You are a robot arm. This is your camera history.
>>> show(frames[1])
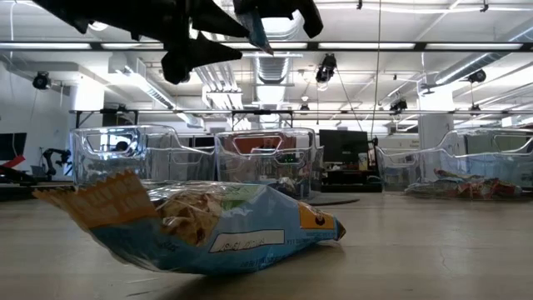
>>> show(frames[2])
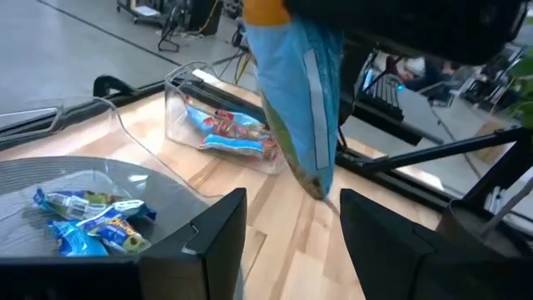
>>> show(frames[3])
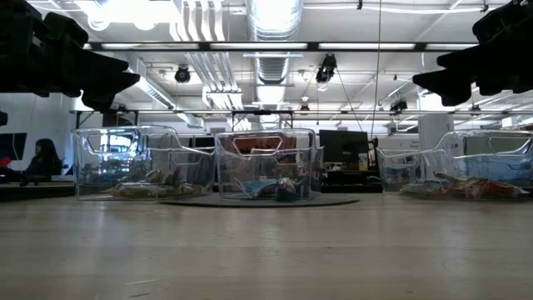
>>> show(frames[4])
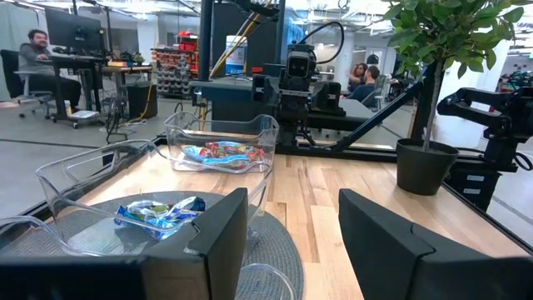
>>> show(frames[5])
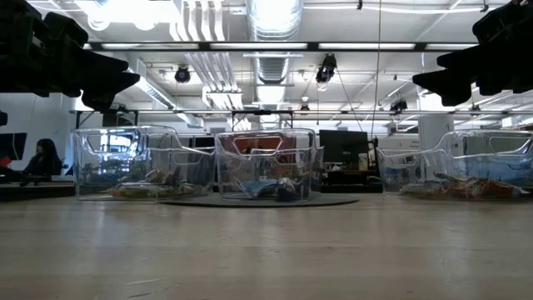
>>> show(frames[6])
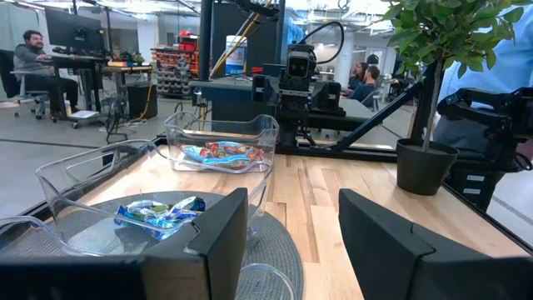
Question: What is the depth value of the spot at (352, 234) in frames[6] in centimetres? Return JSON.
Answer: {"answer_cm": 9.1}

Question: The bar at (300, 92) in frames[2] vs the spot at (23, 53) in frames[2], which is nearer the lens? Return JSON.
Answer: {"answer": "bar at (300, 92) in frames[2]"}

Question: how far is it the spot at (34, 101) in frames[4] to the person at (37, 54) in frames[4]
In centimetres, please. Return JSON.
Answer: {"answer_cm": 61.3}

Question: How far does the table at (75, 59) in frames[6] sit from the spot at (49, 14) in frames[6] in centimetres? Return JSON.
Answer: {"answer_cm": 50.9}

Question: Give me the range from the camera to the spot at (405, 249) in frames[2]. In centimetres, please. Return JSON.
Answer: {"answer_cm": 6.3}

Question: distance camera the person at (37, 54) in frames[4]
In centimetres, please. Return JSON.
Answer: {"answer_cm": 345.1}

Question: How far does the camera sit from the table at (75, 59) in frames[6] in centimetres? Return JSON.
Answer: {"answer_cm": 332.5}

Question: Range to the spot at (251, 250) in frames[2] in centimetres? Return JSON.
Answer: {"answer_cm": 35.2}

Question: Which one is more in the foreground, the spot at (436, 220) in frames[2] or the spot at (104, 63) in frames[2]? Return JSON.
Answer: {"answer": "spot at (436, 220) in frames[2]"}

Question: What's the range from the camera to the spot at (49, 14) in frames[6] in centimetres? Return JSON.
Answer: {"answer_cm": 304.7}

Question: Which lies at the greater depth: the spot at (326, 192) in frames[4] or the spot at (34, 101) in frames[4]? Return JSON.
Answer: {"answer": "spot at (34, 101) in frames[4]"}

